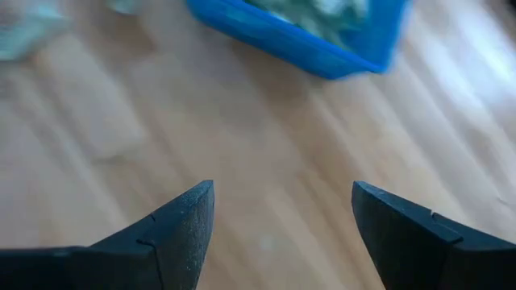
<question>What's the camera's distance to the blue basket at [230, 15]?</question>
<answer>Seen from the camera, the blue basket lies at a depth of 0.175 metres.</answer>
<question>To get my fingers lined up with the blue basket, which way and how far do I move sideways?</question>
<answer>The left/right displacement of the blue basket relative to the tool tip is 0.032 metres to the left.</answer>
